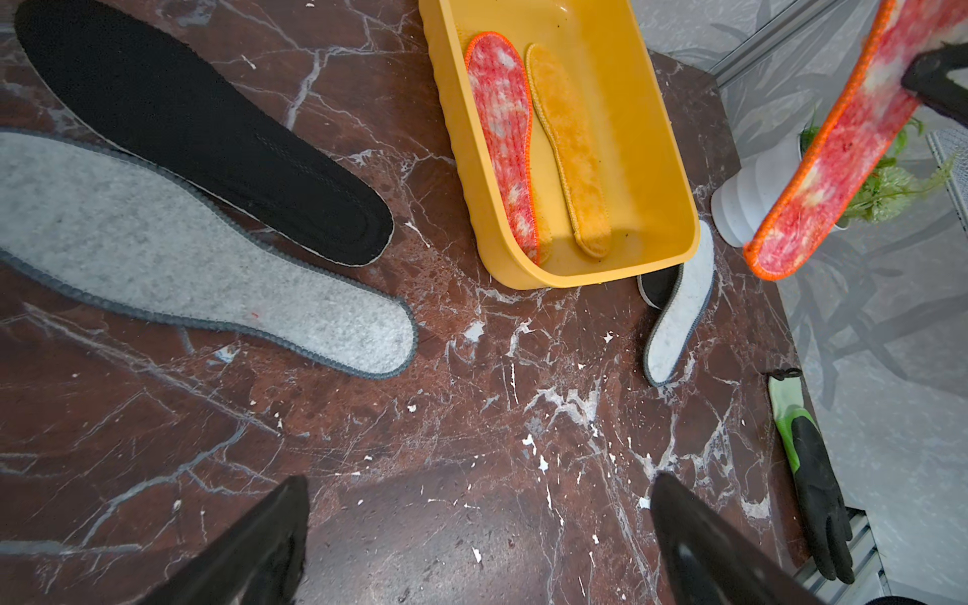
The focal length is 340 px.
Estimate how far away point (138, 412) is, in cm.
18.8
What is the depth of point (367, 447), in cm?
23.5
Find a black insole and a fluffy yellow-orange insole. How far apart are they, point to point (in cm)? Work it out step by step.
Black insole: pixel (126, 76), depth ≈ 21.1 cm
Fluffy yellow-orange insole: pixel (559, 106), depth ≈ 37.4 cm
Gap across the image ≈ 31.5 cm
Depth gap = 37.4 − 21.1 = 16.3 cm
Total distance = √(gap across the image² + depth gap²) = √(31.5² + 16.3²) = 35.5 cm
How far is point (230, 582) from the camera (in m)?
0.067
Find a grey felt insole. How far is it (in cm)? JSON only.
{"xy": [109, 230], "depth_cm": 19.2}
